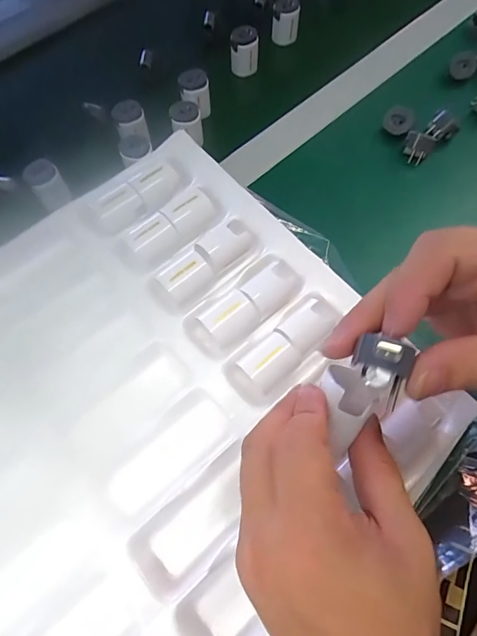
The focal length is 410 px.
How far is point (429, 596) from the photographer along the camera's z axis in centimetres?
16.0

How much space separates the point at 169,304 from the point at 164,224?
0.212 feet

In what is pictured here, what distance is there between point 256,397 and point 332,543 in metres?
0.13

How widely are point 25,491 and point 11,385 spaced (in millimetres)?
70

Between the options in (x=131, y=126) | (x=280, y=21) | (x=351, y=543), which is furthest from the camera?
(x=280, y=21)

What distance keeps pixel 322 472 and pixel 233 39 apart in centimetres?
47.3

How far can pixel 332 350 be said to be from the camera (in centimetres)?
19.2

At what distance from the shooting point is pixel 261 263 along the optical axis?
30.5cm

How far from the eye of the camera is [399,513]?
17.7cm

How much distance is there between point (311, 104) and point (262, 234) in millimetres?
229

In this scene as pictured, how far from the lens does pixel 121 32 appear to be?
952 mm

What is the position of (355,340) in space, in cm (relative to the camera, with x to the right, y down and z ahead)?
(5.3, 1.0, 18.7)

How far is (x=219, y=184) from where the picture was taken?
33.5cm

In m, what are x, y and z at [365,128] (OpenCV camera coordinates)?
(0.134, -0.200, 0.432)

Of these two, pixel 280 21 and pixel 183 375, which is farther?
pixel 280 21

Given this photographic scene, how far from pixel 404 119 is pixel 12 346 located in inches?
16.11

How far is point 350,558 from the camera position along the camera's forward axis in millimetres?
144

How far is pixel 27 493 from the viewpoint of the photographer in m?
0.26

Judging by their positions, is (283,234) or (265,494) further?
(283,234)

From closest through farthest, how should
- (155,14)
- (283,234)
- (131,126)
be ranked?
(283,234) < (131,126) < (155,14)

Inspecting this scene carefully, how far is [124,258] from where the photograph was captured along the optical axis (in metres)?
0.30

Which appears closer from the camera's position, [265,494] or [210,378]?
[265,494]

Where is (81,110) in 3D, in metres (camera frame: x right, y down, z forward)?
(-0.427, -0.563, 1.118)
